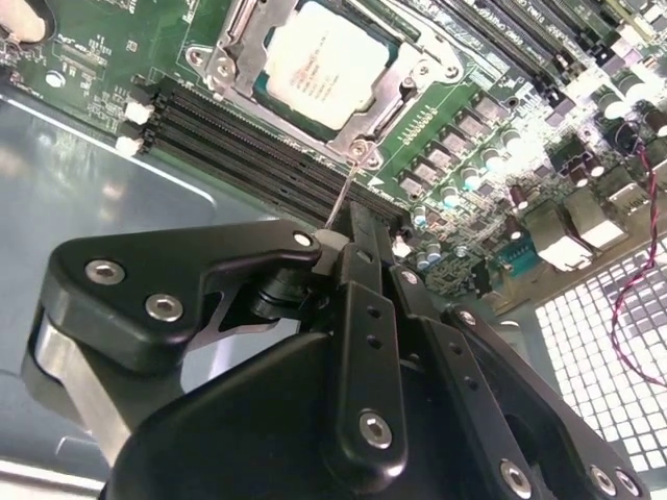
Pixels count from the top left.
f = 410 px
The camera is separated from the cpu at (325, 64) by 6.6 in.
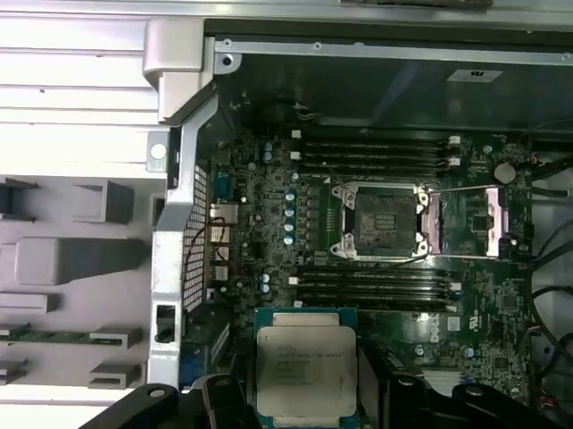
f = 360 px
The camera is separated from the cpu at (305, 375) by 5.9 in.
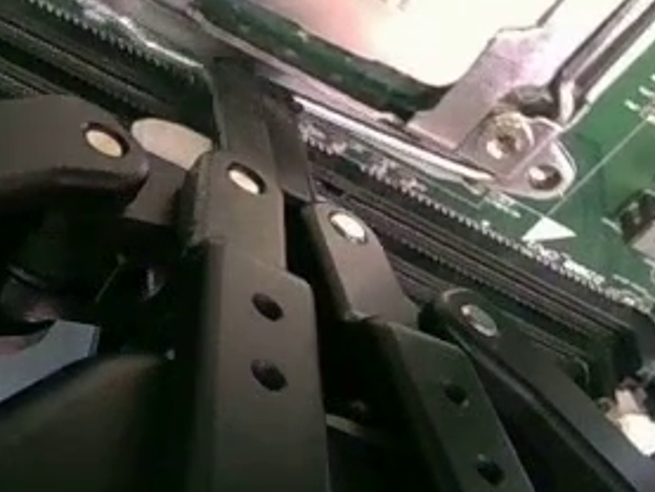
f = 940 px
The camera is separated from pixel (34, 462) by 2.9 in.
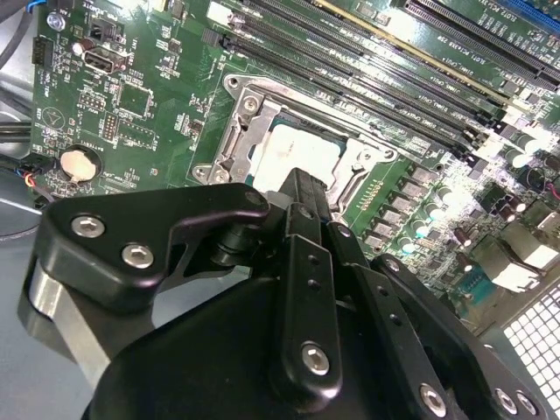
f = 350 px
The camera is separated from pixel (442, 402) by 2.6 in.
